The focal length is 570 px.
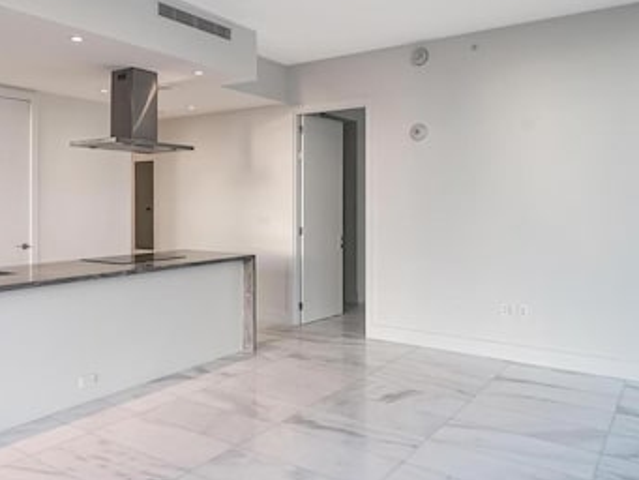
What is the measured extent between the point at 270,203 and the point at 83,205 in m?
2.14

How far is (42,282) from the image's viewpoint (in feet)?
10.8

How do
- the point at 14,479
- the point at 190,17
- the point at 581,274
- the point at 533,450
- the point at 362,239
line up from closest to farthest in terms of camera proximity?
the point at 14,479, the point at 533,450, the point at 190,17, the point at 581,274, the point at 362,239

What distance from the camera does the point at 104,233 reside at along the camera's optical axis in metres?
6.03

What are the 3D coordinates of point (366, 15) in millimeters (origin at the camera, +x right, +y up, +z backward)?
(366, 1870, -4793)

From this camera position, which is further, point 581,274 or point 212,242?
point 212,242

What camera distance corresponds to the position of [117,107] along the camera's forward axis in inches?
174

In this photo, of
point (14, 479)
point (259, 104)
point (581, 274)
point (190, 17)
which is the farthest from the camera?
point (259, 104)

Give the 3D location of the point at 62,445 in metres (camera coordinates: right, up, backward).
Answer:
(-1.45, -1.15, -3.09)

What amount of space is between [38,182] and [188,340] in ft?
7.40

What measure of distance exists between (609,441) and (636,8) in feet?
10.6

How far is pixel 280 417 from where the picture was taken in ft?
12.4

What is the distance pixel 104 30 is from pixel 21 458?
259cm

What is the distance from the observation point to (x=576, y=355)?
206 inches

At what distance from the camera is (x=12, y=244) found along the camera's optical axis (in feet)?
16.5

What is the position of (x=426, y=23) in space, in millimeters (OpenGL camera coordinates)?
(892, 1886, -5089)

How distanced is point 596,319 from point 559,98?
1835 millimetres

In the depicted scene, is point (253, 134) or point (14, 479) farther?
point (253, 134)

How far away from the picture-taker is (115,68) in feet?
14.2

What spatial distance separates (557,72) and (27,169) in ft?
15.9

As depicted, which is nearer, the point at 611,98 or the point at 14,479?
the point at 14,479

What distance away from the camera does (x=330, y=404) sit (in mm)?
4079

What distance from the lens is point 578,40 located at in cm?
504
